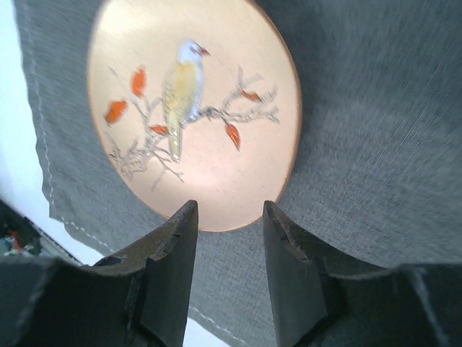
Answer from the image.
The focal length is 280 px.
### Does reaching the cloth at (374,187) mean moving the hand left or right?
Right.

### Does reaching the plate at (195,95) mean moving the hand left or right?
Left.

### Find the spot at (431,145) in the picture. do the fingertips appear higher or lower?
Lower.

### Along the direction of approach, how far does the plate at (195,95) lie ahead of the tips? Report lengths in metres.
About 0.108 metres.

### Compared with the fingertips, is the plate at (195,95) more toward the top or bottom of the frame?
Top.

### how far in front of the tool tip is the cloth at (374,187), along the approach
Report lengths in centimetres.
About 3.3 centimetres.

